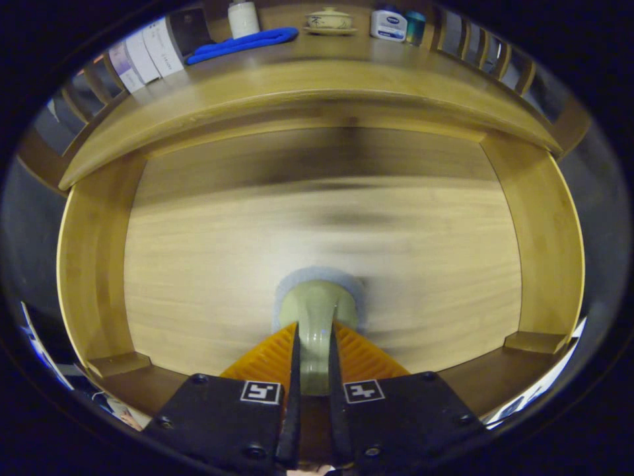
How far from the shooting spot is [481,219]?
0.188 meters

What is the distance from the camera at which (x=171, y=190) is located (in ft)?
0.678

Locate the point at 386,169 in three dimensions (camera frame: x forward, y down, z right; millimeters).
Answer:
(209, -84, 74)

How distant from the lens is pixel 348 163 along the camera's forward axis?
21.2 cm

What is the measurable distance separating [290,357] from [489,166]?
1.138 ft

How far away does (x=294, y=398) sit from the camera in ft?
0.187

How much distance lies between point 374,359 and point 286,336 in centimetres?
5.7

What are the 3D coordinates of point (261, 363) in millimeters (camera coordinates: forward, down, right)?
(85, 71, -28)

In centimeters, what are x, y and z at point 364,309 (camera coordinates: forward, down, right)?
(16.5, 6.8, 3.9)

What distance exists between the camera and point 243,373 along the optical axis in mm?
73

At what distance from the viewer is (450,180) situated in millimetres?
204

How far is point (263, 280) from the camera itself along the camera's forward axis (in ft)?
0.577

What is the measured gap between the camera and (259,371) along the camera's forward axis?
0.254 ft

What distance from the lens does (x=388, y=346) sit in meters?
0.155

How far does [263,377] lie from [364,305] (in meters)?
0.113
